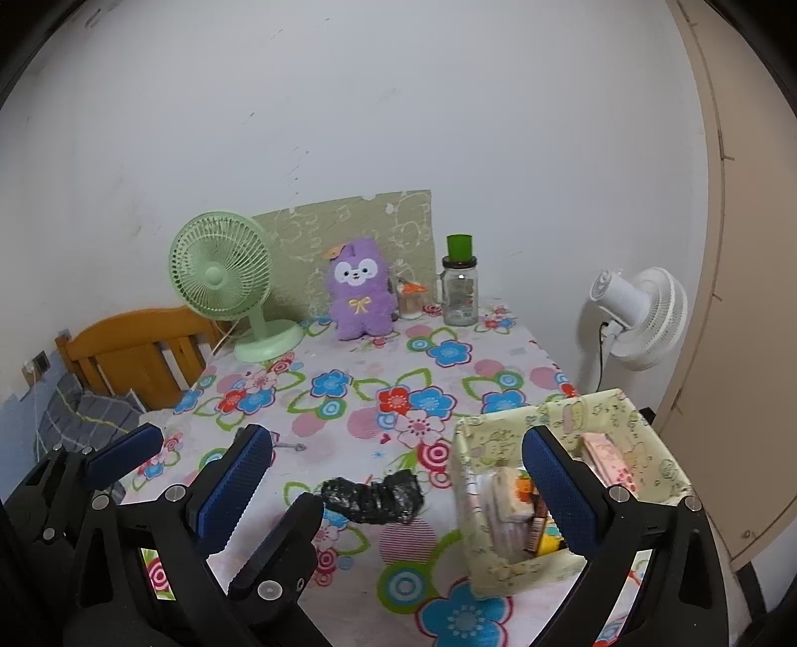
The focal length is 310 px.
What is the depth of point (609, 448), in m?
0.254
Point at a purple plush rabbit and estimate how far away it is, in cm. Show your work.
Position in the image: (363, 304)
Edge pixels: (329, 291), (387, 285)
Span in the image = √((387 − 329)² + (291 − 285)²) = 58 px
Actual span ≈ 12.6 cm
Distance from the camera = focal length × actual span / span in the image = 310 × 12.6 / 58 = 67.3 cm
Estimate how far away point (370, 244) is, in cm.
67.1
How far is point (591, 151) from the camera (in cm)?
57.7
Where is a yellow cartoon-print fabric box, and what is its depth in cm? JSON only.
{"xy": [488, 441], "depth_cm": 28.3}
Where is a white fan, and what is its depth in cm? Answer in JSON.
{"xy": [648, 306], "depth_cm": 57.7}
